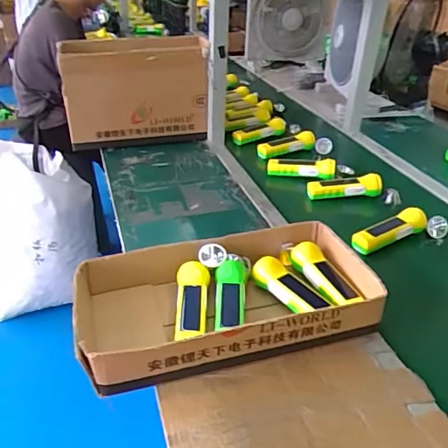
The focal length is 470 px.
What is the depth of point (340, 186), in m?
1.063
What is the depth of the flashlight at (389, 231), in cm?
92.1
